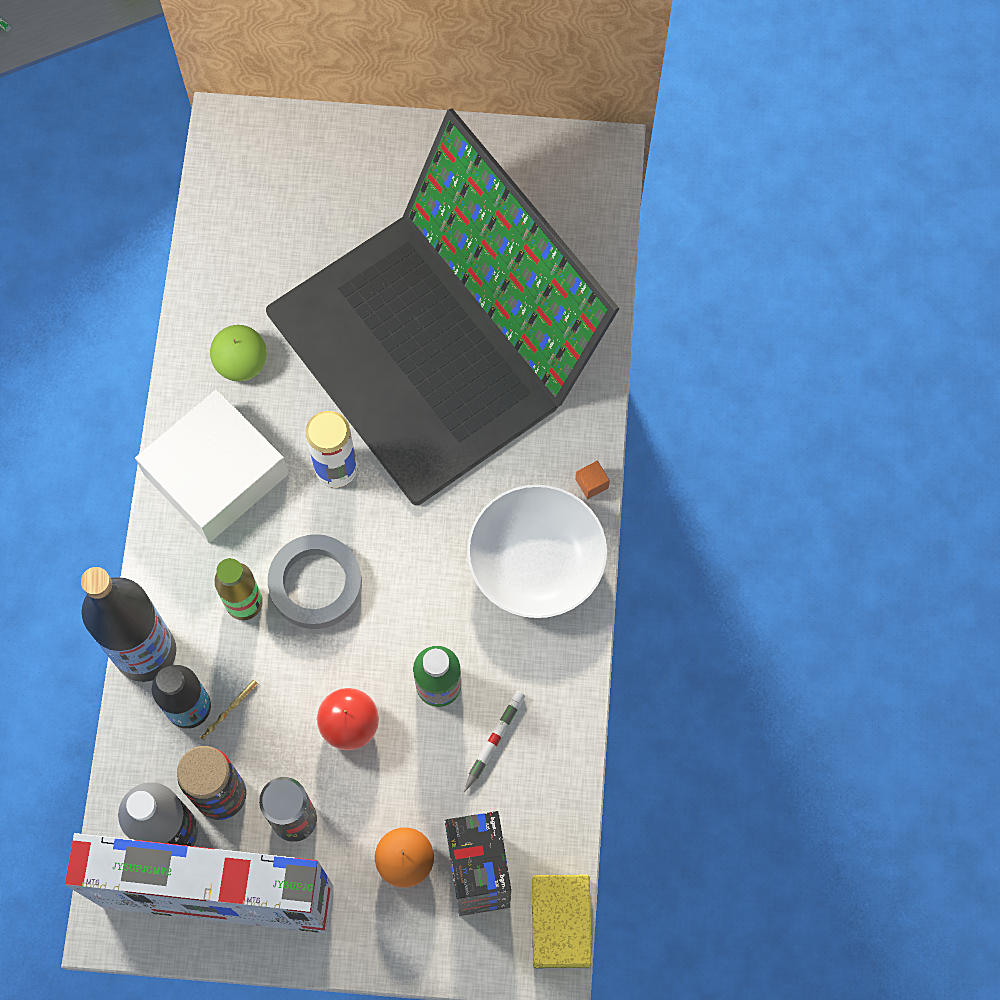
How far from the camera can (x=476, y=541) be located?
2.29m

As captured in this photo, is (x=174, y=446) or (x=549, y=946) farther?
(x=174, y=446)

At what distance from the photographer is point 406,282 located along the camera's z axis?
7.941ft

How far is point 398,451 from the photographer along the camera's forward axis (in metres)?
2.35

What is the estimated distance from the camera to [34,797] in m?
3.07

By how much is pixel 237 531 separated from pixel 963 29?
76.60 inches

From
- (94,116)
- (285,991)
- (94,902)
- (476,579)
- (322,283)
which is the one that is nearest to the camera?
(94,902)

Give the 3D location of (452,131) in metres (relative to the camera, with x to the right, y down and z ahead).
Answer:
(-0.058, -0.450, 2.298)

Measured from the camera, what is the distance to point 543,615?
2.25m

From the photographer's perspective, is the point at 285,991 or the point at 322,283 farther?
the point at 285,991

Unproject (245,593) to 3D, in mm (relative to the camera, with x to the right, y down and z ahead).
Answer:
(-297, 109, 2199)

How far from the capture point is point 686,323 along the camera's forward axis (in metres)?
3.35

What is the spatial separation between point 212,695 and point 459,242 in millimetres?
644

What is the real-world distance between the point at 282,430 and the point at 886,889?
4.337 ft

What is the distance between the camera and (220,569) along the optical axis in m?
2.17

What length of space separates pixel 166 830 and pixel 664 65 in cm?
198.6

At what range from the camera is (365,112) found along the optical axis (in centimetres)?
251.4
